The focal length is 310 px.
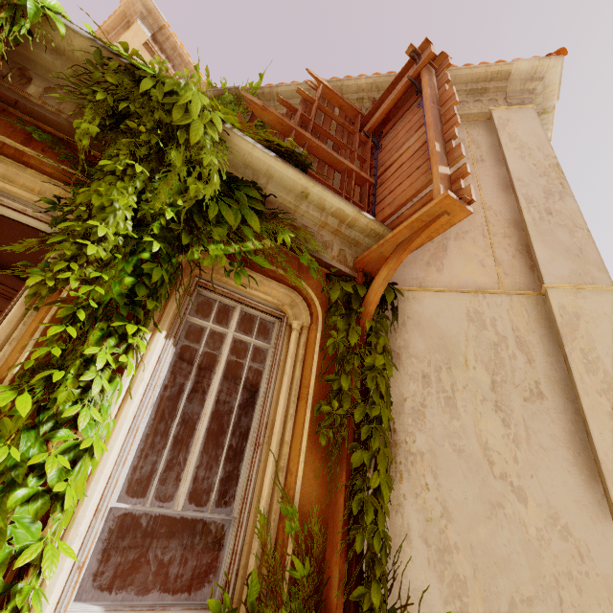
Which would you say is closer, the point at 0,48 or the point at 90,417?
the point at 90,417

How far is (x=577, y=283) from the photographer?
136 inches

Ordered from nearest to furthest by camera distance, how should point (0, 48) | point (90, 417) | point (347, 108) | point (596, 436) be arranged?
1. point (90, 417)
2. point (0, 48)
3. point (596, 436)
4. point (347, 108)

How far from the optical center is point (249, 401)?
9352 mm

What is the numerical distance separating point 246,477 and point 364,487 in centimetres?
106

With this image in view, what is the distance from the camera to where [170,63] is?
9250 millimetres

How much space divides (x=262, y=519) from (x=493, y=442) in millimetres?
2211

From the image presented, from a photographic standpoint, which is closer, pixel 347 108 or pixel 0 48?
pixel 0 48

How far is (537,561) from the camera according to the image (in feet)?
7.98

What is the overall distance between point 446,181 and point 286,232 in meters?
1.78

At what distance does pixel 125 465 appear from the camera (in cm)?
238

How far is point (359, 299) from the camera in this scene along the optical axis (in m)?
3.68

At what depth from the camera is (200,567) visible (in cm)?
559

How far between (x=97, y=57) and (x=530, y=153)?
5607 mm

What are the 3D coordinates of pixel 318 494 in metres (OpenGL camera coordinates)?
(0.11, -1.68, -2.74)

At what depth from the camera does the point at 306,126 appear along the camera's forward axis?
465 cm

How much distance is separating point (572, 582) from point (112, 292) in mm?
4162

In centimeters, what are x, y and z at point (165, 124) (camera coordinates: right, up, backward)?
(-126, 163, -274)

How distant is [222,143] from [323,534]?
3.72 metres

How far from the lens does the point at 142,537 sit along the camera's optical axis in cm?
648

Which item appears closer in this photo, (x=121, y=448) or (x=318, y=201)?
(x=121, y=448)

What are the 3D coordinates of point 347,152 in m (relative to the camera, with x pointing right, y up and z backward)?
(0.63, 2.39, -4.76)

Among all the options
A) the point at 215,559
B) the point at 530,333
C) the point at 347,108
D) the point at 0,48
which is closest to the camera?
the point at 0,48
